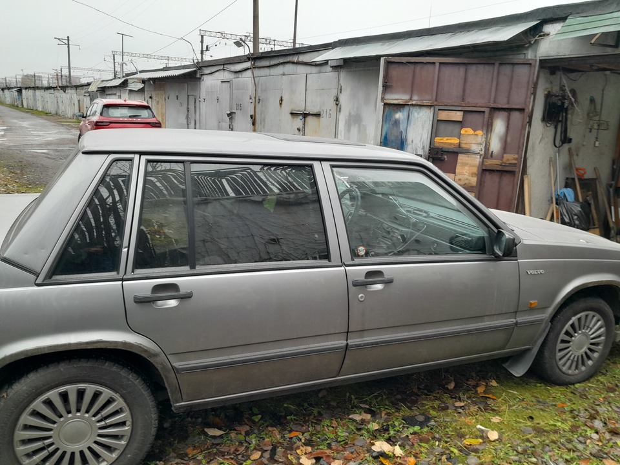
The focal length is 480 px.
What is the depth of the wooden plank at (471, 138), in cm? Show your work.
Opposite edges: (459, 137), (483, 137)
Physical span ≈ 37.9 cm
Apparent span = 483 − 459 = 24 px
Distance = focal length × physical span ÷ apparent span = 480 × 37.9 ÷ 24 = 758.0 cm
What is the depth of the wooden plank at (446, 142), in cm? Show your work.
Opposite edges: (434, 141), (459, 142)
Physical span ≈ 40.4 cm
Apparent span = √((459 − 434)² + (142 − 141)²) = 25 px
Distance = focal length × physical span ÷ apparent span = 480 × 40.4 ÷ 25 = 775.7 cm
